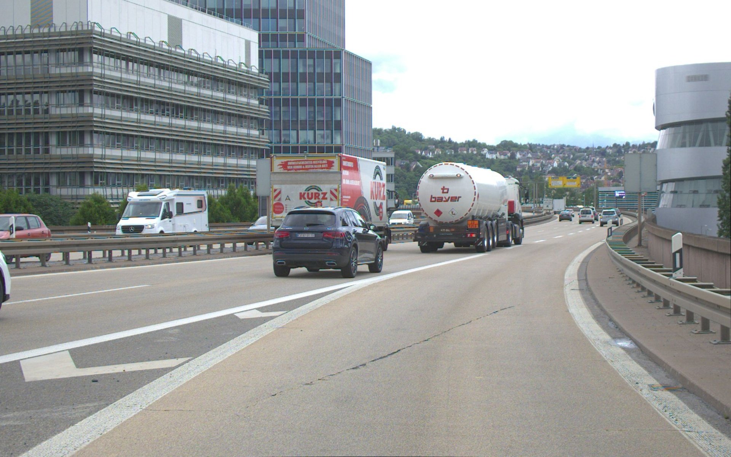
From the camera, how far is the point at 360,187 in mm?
45820

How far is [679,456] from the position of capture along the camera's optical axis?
8556 mm

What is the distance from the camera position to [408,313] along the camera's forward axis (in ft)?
65.0

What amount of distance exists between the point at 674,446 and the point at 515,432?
1134 millimetres

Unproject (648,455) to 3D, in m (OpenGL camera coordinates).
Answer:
(1.89, -1.52, -8.63)

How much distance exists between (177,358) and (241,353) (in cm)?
83

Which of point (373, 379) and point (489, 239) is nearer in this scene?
point (373, 379)

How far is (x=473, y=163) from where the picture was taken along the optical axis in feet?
155

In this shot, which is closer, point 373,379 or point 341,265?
point 373,379

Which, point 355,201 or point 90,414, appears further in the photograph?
point 355,201

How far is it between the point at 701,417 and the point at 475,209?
37.3 meters

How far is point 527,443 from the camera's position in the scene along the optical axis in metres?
9.04

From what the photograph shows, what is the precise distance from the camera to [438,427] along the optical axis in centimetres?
959

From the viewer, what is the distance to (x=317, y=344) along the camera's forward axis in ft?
49.9

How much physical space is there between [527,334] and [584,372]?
12.8 ft

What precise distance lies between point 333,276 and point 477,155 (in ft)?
62.5

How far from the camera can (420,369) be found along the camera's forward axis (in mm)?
13043

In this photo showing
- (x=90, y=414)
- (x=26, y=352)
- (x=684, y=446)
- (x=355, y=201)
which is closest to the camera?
(x=684, y=446)

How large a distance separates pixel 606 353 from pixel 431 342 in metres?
2.19

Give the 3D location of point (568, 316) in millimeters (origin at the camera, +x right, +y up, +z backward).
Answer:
(3119, -1403, -19839)

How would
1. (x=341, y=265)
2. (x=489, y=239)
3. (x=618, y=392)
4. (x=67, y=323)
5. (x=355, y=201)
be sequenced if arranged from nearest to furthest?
(x=618, y=392), (x=67, y=323), (x=341, y=265), (x=355, y=201), (x=489, y=239)

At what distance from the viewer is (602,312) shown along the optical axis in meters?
20.5

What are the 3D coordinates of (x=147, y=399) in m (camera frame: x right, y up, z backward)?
(-1.76, -1.43, -10.67)
